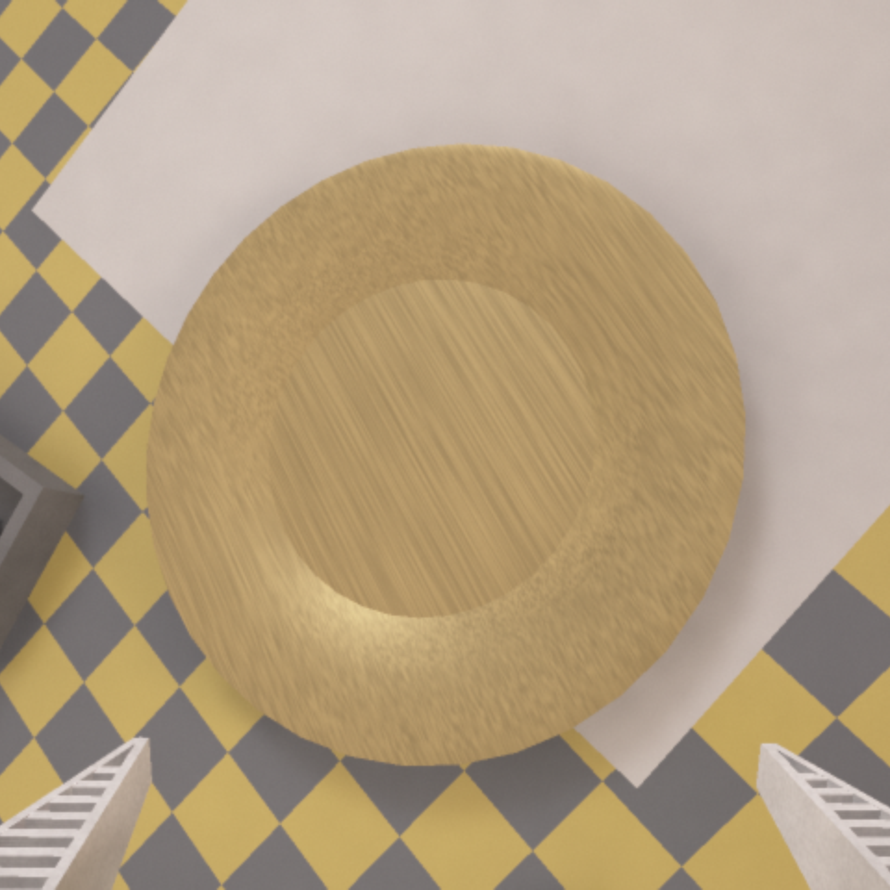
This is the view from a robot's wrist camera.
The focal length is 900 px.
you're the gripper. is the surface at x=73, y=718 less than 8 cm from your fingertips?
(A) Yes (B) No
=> B
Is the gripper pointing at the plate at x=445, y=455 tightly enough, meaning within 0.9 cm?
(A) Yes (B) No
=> B
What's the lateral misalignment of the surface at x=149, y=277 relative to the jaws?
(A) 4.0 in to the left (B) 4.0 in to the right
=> A
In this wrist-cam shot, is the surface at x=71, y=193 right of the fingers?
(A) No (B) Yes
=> A
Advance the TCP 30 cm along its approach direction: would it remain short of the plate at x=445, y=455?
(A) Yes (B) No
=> B
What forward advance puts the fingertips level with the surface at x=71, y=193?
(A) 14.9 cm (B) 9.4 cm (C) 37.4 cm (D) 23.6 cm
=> D
